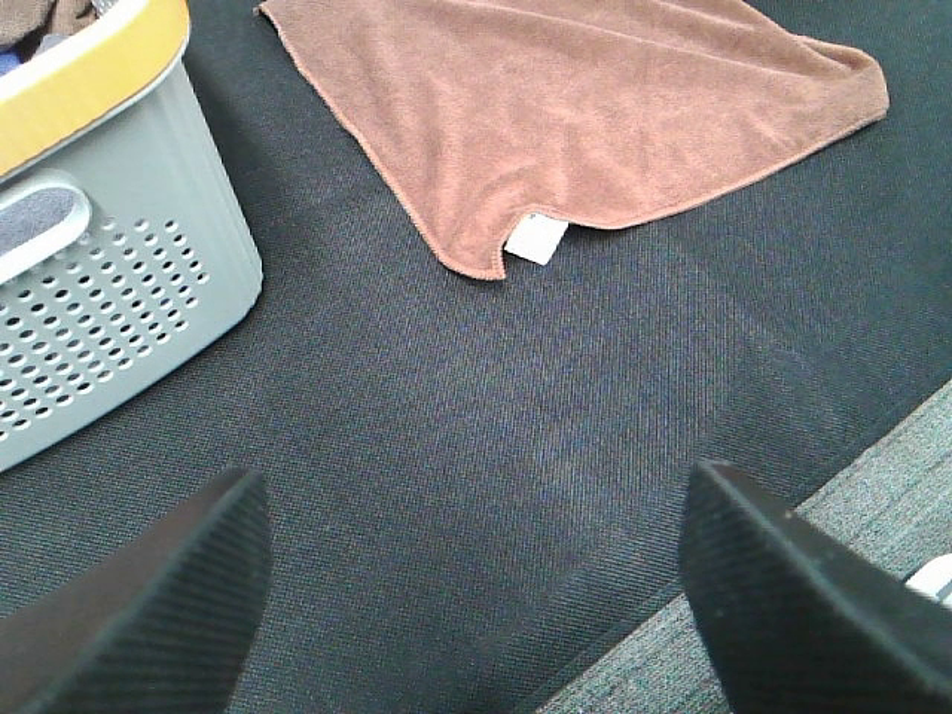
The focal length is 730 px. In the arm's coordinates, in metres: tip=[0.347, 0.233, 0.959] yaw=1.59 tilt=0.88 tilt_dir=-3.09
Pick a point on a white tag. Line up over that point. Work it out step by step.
White tag: pixel (537, 234)
Where the gripper would land: (478, 657)
Error right in the image ≈ 0.033 m
Error up in the image ≈ 0.223 m
Image right, in the arm's axes = (cos(yaw), sin(yaw)) = (cos(1.59), sin(1.59)) = (-0.019, 1.000)
Image up, in the arm's axes = (-sin(yaw), cos(yaw)) = (-1.000, -0.019)
Move = error right × image right + error up × image up = 0.033 × (-0.019, 1.000) + 0.223 × (-1.000, -0.019) = (-0.224, 0.029) m
New position = tip + move = (0.347, 0.233) + (-0.224, 0.029) = (0.123, 0.262) m
Length of the move = √((-0.224)² + 0.029²) = 0.226 m
Lined up to begin with (within 0.02 m)? 0.226 ≥ 0.02, so no
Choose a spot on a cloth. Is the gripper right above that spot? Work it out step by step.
Cloth: pixel (613, 112)
Where the gripper would land: (478, 657)
Error right in the image ≈ 0.087 m
Error up in the image ≈ 0.327 m
Image right, in the arm's axes = (cos(yaw), sin(yaw)) = (cos(1.59), sin(1.59)) = (-0.019, 1.000)
Image up, in the arm's axes = (-sin(yaw), cos(yaw)) = (-1.000, -0.019)
Move = error right × image right + error up × image up = 0.087 × (-0.019, 1.000) + 0.327 × (-1.000, -0.019) = (-0.329, 0.081) m
New position = tip + move = (0.347, 0.233) + (-0.329, 0.081) = (0.018, 0.314) m
Length of the move = √((-0.329)² + 0.081²) = 0.339 m
Lined up (within 0.02 m)? 0.339 ≥ 0.02, so no
